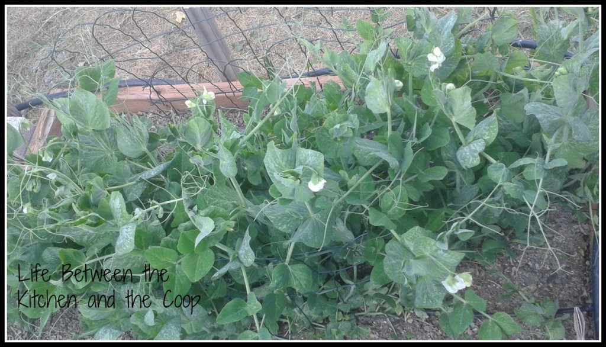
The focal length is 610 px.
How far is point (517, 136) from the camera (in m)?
1.011
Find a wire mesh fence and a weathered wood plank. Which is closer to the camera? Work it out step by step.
Wire mesh fence: pixel (202, 52), depth ≈ 160.9 cm
Weathered wood plank: pixel (165, 100), depth ≈ 143.3 cm
Depths: 143.3 < 160.9
Closer: weathered wood plank
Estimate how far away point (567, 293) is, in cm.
109.6
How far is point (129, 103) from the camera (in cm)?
144.3
